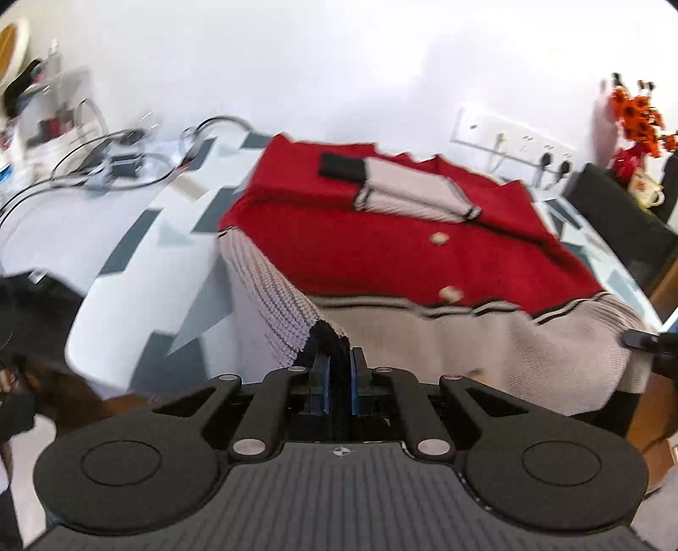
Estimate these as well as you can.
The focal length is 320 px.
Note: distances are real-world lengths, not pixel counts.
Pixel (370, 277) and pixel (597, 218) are 0.767 m apart.
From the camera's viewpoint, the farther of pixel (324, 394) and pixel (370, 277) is pixel (370, 277).
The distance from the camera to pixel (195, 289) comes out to 0.311 m.
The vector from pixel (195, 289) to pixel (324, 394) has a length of 0.266 m.
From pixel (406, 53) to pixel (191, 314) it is 0.638 m.
